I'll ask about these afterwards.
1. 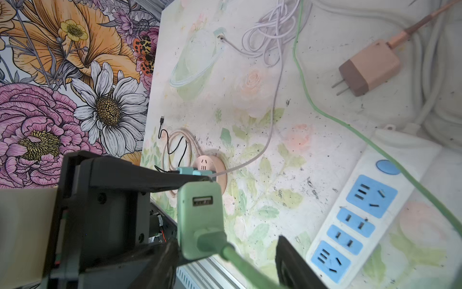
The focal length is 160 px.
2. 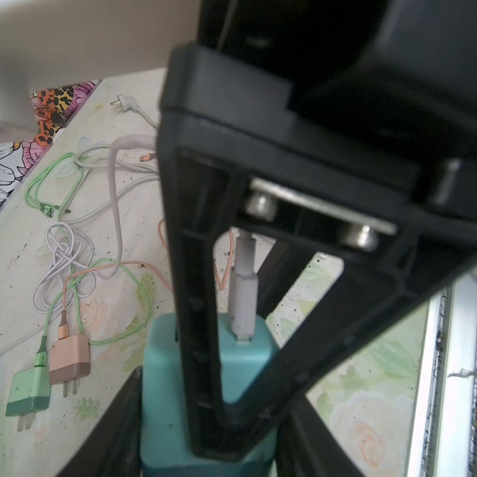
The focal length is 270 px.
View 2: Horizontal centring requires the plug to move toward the right.
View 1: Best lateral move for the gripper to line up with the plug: right.
